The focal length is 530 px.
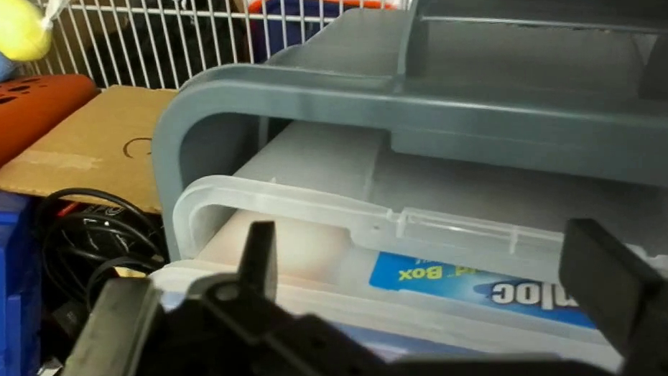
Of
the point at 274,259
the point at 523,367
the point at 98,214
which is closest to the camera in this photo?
the point at 523,367

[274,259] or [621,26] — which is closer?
[274,259]

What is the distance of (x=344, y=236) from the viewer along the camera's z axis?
302mm

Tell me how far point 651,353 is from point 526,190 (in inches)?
9.21

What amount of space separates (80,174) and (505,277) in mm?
383

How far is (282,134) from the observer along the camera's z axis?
0.40 m

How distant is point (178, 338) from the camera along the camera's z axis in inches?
4.38

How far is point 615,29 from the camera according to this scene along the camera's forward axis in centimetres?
26.3

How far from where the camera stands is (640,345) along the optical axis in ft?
0.30

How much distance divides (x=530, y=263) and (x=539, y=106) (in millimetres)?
79

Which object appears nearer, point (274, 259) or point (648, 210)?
point (274, 259)

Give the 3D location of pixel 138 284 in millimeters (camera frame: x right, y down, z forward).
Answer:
(-41, 20, 111)

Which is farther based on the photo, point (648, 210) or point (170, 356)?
point (648, 210)

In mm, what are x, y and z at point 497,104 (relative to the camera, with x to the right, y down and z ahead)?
(70, -36, 228)

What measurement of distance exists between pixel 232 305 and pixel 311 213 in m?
0.17

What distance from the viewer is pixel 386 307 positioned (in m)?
0.24

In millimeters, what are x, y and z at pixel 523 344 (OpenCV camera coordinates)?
(80, 67, 226)

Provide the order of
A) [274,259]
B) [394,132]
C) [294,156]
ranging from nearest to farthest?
[274,259]
[394,132]
[294,156]

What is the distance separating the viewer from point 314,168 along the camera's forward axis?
0.34 meters

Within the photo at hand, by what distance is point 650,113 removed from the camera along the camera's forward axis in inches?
8.50

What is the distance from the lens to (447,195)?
308mm

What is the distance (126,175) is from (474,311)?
0.35 metres

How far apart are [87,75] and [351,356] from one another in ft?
2.37
